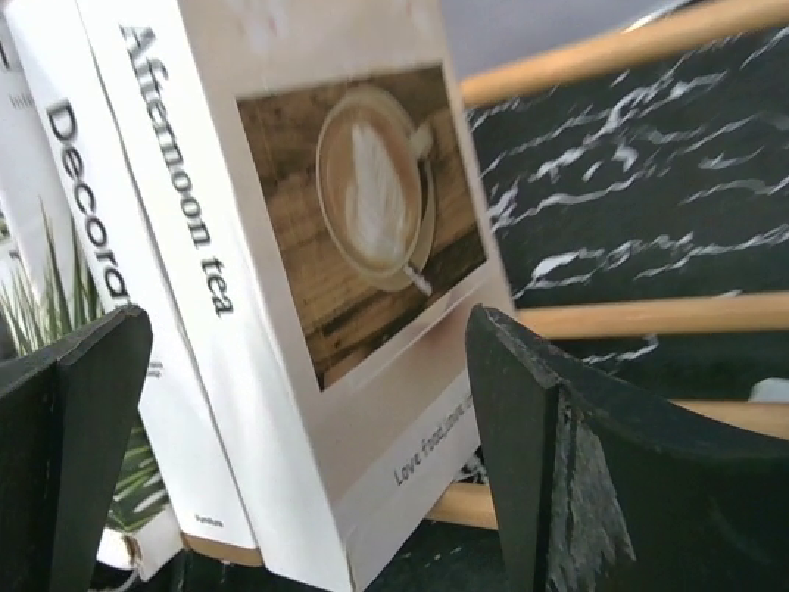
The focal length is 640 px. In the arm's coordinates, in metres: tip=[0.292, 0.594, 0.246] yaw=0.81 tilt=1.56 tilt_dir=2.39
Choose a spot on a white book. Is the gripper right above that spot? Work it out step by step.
White book: at (259, 6)
Spot straight below the gripper: (601, 527)
Offset right in the picture ≈ 0.000 m
Offset up in the picture ≈ 0.098 m
Picture right, in the arm's axes = (cos(yaw), sin(yaw)) = (cos(0.81), sin(0.81)) = (0.689, 0.724)
Picture up, in the arm's axes = (-sin(yaw), cos(yaw)) = (-0.724, 0.689)
Move = offset right × picture right + offset up × picture up = 0.000 × (0.689, 0.724) + 0.098 × (-0.724, 0.689) = (-0.071, 0.068) m
New position = tip + move = (0.292, 0.594) + (-0.071, 0.068) = (0.221, 0.662) m
Length of the move = √((-0.071)² + 0.068²) = 0.098 m
Lined up (within 0.02 m)? 0.098 ≥ 0.02, so no
